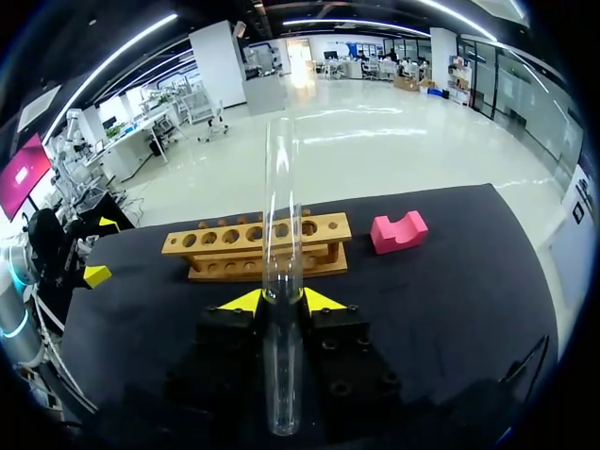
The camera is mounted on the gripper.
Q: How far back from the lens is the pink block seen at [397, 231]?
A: The depth is 27.5 centimetres.
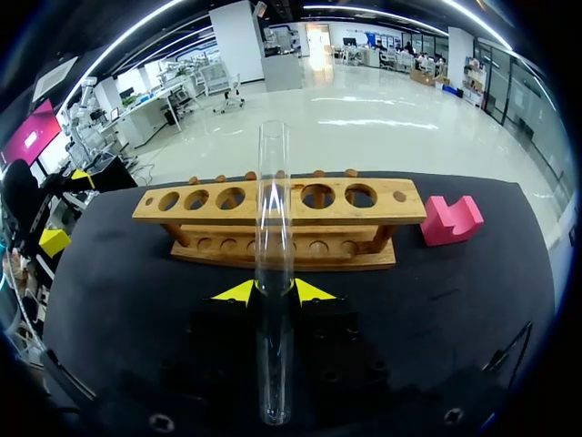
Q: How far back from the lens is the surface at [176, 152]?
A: The depth is 217.9 centimetres.
